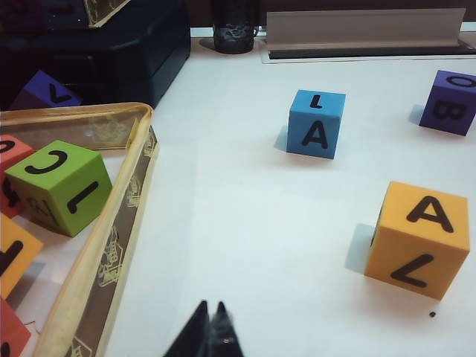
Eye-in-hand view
Reading the picture like a line of English text, which of the green block @ (62, 182) or the blue block @ (316, 111) would you reach last?
Answer:
the blue block
Suppose I mirror this picture across its horizontal axis. Would the yellow block @ (420, 241) then appear on the right or left?
Answer:
right
If y grows downward from the top of the photo, does the yellow block @ (420, 241) have a smaller y than the blue block @ (316, 111)?
Answer:
no
Are both of these false from the camera's view: 'the yellow block @ (420, 241) is left of the gripper' and 'the gripper is right of the yellow block @ (420, 241)'?
Answer:
yes
Should I advise someone starting from the green block @ (62, 182) to search to the left in the image for the blue block @ (316, 111)?
Answer:
no
In a re-render with exponential distance fog, which would show stronger contrast, the blue block @ (316, 111) or the yellow block @ (420, 241)?
Answer:
the yellow block
